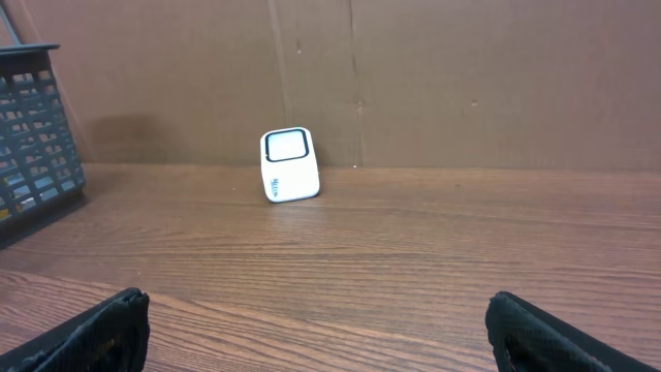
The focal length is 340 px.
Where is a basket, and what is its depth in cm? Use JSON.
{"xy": [42, 177], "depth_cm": 55.0}
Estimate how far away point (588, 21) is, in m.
0.447
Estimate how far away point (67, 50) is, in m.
0.774
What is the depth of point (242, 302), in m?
0.356
